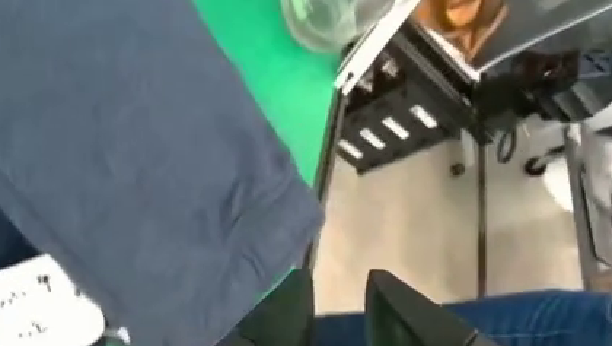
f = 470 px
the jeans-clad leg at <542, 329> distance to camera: 71cm
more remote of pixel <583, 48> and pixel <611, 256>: Pixel <611, 256>
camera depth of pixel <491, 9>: 118cm
